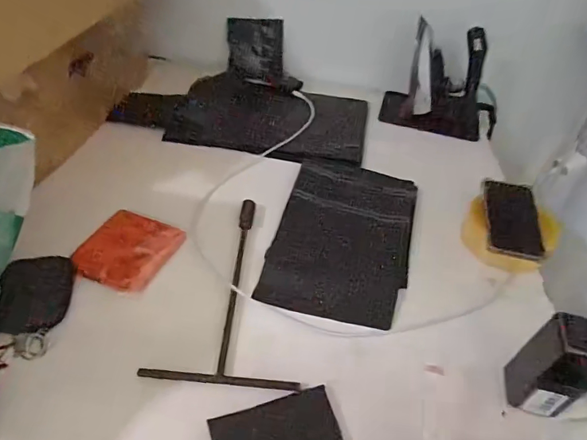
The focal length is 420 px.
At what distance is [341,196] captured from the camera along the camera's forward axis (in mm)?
707

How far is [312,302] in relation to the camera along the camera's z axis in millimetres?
569

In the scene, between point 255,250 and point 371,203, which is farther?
point 371,203

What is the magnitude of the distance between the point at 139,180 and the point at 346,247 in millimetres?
357

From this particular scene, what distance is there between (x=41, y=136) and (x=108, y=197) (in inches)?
5.95

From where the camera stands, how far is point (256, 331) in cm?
52.5

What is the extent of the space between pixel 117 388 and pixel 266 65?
0.797m

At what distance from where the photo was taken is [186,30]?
98.9 centimetres

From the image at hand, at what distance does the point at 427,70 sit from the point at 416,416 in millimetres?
669

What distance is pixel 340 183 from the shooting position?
0.729 meters

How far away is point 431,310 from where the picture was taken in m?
0.576

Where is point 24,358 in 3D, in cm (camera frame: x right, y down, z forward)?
(-30.0, 15.4, 45.8)

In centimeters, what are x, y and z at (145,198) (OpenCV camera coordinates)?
(-23.7, -3.4, 66.4)

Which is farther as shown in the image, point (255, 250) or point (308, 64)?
point (308, 64)

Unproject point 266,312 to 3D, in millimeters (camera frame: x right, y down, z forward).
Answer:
(-36, 122, 550)

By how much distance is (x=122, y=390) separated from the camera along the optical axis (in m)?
0.459

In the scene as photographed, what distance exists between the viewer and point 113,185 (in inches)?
26.23

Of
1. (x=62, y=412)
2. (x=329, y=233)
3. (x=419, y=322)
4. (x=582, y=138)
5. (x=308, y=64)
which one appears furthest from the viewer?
(x=308, y=64)

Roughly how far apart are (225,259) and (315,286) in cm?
13.9

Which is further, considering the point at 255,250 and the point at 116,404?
the point at 255,250

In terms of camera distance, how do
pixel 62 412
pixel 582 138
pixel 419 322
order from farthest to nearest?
pixel 582 138
pixel 419 322
pixel 62 412

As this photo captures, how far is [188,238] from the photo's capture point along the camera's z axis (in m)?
0.636

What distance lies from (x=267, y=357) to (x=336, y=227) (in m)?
0.240
